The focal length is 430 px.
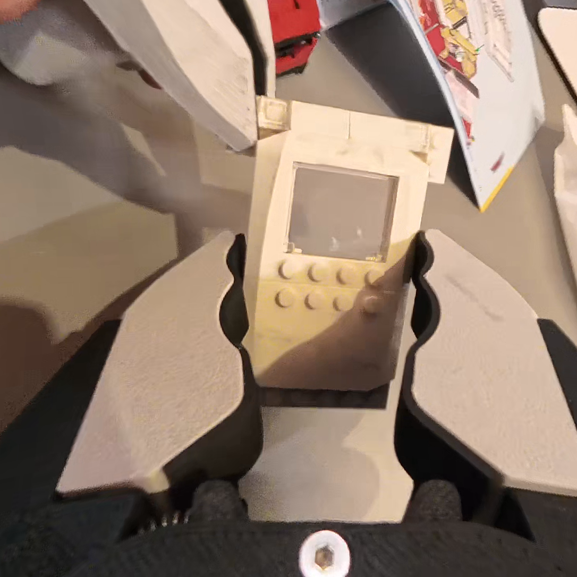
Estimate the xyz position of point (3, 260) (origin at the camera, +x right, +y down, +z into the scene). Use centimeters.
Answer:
(-9.0, -1.0, 15.0)

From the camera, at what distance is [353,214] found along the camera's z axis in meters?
0.115

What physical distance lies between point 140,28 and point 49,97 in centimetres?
10.1

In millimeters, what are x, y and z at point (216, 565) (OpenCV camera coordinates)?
(-8, 31, 53)

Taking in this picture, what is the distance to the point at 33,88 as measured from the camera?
16.8cm

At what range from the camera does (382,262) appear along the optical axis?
0.117 metres

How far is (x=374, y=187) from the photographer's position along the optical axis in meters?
0.115

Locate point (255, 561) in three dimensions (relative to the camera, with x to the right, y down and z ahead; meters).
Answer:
(-0.003, 0.031, 0.052)

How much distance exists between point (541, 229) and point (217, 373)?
0.255 meters

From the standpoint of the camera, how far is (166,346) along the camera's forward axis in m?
0.088

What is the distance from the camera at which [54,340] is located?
148mm

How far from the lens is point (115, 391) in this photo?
0.080m

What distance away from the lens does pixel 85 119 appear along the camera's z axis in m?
0.172

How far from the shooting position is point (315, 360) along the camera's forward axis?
0.123 meters

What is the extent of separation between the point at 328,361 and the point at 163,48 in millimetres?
87
